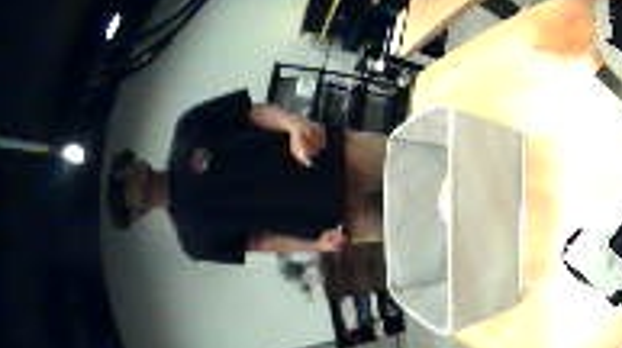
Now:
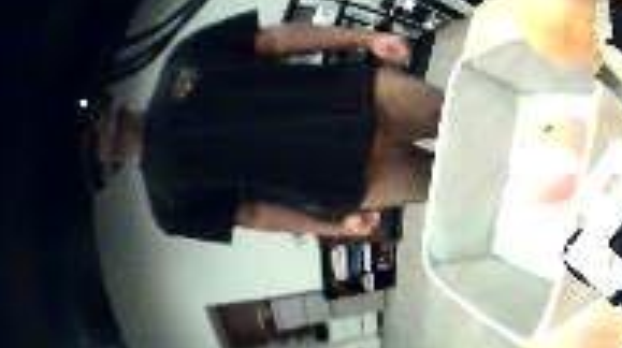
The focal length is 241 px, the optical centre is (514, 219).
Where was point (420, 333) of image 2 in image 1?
out of view
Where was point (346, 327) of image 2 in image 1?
out of view
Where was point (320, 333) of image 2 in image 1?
out of view
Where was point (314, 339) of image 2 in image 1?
out of view
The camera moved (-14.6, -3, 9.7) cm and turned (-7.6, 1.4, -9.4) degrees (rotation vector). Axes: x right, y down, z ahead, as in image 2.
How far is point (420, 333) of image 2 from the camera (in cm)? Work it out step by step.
Match in image 1: out of view, so can't triangulate
Estimated depth ≈ 229.1 cm
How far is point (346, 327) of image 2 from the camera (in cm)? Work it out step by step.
Match in image 1: out of view, so can't triangulate
Estimated depth ≈ 253.7 cm
